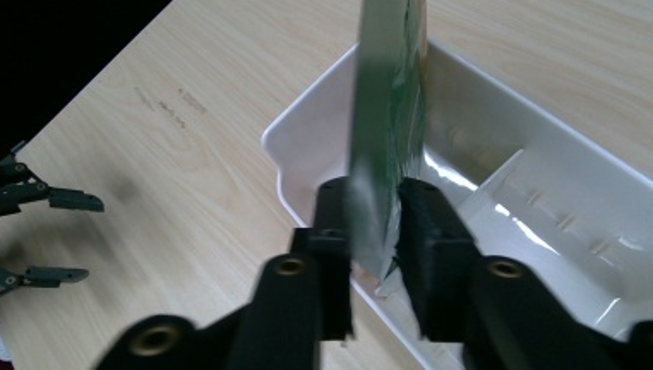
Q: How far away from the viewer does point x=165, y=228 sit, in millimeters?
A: 355
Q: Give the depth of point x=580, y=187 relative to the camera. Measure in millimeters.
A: 215
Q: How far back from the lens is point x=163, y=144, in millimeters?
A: 388
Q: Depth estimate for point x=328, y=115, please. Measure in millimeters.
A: 267
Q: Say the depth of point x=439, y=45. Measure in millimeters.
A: 228
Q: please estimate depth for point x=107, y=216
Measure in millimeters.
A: 380
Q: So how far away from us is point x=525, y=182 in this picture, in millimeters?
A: 260
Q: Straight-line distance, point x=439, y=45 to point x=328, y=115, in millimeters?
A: 88
